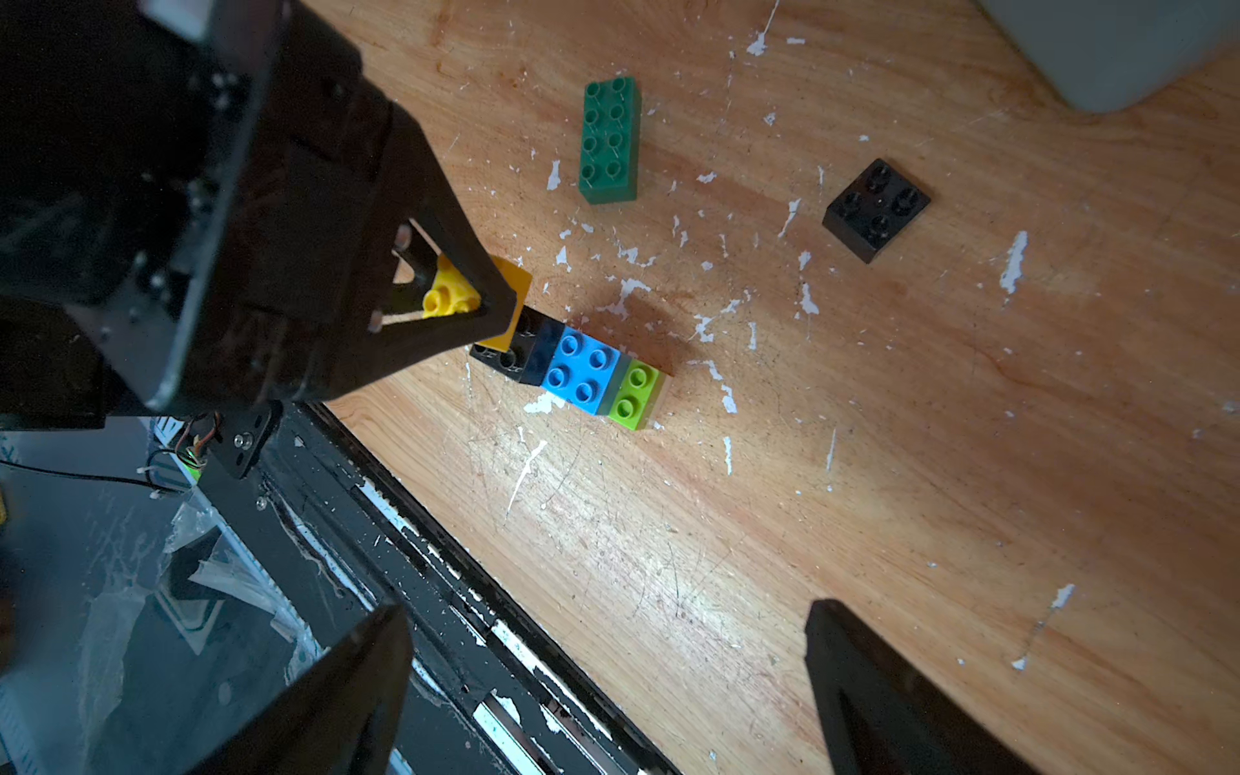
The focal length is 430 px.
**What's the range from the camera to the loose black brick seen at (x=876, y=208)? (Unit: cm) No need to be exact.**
21 centimeters

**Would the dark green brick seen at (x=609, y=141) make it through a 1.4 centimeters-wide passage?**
no

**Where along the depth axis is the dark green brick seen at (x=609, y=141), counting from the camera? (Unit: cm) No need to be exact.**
26 centimeters

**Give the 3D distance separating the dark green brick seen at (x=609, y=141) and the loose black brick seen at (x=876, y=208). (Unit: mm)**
146 millimeters

